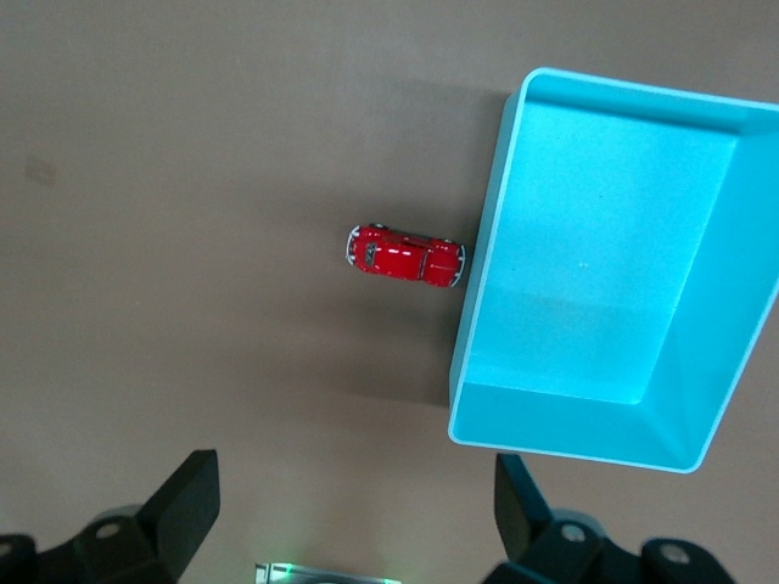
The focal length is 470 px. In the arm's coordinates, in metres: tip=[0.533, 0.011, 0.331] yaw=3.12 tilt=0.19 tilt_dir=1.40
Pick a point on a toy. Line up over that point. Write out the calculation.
Toy: at (382, 250)
Where the gripper would land: (386, 264)
Gap right in the picture: about -0.003 m
Gap up in the picture: about 0.013 m
Picture right, in the arm's axes = (cos(yaw), sin(yaw)) = (cos(3.12), sin(3.12)) = (-1.000, 0.022)
Picture up, in the arm's axes = (-sin(yaw), cos(yaw)) = (-0.022, -1.000)
Move = gap right * picture right + gap up * picture up = -0.003 * (-1.000, 0.022) + 0.013 * (-0.022, -1.000) = (0.003, -0.013) m
Target = tip + move = (0.533, 0.011) + (0.003, -0.013) = (0.536, -0.002) m
Distance to move = sqrt(0.003^2 + (-0.013)^2) = 0.013 m
Lined up before moving (within 0.02 m)? 0.013 < 0.02, so yes
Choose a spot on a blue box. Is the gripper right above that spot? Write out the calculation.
Blue box: at (621, 297)
Where the gripper would land: (386, 264)
Gap right in the picture: about 0.242 m
Gap up in the picture: about -0.045 m
Picture right, in the arm's axes = (cos(yaw), sin(yaw)) = (cos(3.12), sin(3.12)) = (-1.000, 0.022)
Picture up, in the arm's axes = (-sin(yaw), cos(yaw)) = (-0.022, -1.000)
Move = gap right * picture right + gap up * picture up = 0.242 * (-1.000, 0.022) + (-0.045) * (-0.022, -1.000) = (-0.241, 0.050) m
Target = tip + move = (0.533, 0.011) + (-0.241, 0.050) = (0.292, 0.061) m
Distance to move = sqrt((-0.241)^2 + 0.050^2) = 0.246 m
Lined up (within 0.02 m)? 0.246 >= 0.02, so no
